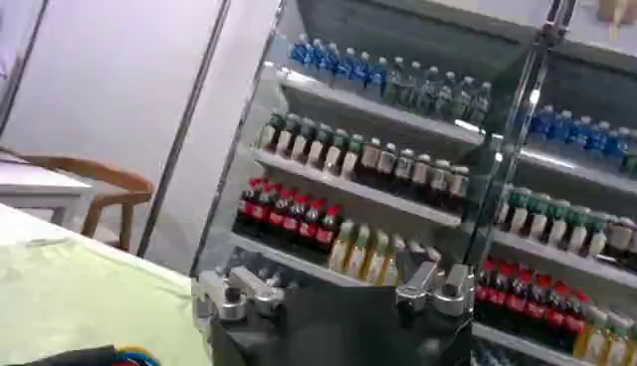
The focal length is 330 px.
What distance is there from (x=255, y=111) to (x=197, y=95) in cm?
89.4

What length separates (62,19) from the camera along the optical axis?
2.136 m

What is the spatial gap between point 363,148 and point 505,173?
0.528 m

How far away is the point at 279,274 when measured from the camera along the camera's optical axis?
4.776 ft

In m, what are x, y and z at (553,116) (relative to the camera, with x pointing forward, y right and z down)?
(1.295, 0.919, -0.288)

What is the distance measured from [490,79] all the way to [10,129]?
2.901 meters

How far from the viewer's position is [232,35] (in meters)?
1.999

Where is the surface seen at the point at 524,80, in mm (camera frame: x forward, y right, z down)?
(1167, 721, -391)

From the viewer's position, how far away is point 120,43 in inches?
81.95

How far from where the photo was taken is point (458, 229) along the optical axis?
1277mm

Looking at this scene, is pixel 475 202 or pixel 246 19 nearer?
pixel 475 202

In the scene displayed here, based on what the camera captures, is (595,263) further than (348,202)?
No

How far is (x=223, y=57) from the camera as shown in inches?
78.81

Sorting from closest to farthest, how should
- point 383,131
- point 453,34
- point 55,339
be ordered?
point 55,339 → point 453,34 → point 383,131

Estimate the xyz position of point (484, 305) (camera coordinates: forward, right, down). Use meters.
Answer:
(1.257, 0.622, 0.446)

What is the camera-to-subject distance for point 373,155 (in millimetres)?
1340

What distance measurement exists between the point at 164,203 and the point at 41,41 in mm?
1387

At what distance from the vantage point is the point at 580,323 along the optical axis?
1.205 meters

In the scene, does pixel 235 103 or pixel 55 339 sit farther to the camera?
pixel 235 103

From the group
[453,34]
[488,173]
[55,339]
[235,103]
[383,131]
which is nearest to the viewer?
[55,339]

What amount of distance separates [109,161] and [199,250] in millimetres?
1270

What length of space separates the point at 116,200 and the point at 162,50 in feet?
3.730

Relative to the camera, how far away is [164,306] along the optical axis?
1.556ft
